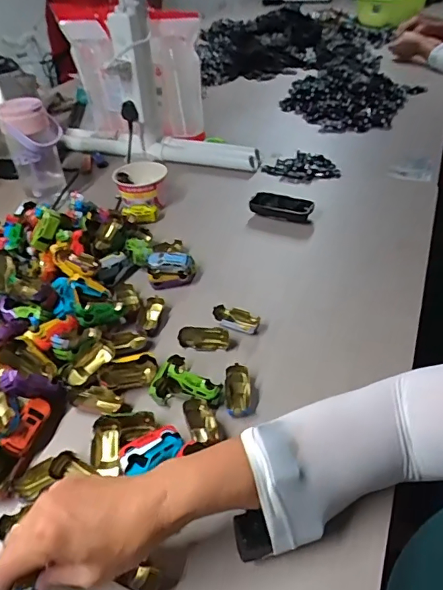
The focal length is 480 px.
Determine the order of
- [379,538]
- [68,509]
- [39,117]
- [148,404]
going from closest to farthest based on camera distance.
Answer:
[68,509] → [379,538] → [148,404] → [39,117]

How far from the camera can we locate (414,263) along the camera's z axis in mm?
680

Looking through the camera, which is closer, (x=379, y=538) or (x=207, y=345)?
(x=379, y=538)

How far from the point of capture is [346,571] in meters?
0.378

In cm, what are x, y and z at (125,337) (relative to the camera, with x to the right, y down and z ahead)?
(-12.4, 5.5, 61.5)

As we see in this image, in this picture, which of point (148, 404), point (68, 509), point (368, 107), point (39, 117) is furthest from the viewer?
point (368, 107)

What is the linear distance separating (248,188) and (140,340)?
41.7 cm

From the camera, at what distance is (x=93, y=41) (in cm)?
97.8

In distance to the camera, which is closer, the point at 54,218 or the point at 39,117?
the point at 54,218

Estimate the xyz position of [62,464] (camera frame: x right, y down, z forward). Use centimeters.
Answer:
(-15.3, 16.3, 45.3)

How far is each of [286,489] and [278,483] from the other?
1.0cm

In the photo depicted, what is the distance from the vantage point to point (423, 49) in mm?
997

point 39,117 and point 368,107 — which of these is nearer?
point 39,117

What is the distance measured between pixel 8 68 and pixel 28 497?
32.61 inches

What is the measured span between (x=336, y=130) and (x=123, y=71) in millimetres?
428

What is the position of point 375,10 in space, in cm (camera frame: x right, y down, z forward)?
(32.7, -60.0, 102.5)

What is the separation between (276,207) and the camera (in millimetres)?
793

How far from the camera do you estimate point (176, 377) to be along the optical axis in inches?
20.59

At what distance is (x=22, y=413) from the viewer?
1.640 feet

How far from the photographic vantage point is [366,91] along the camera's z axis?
3.180ft

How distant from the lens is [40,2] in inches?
90.33

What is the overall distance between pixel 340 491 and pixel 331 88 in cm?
84.7

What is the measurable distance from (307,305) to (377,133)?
48.8 cm
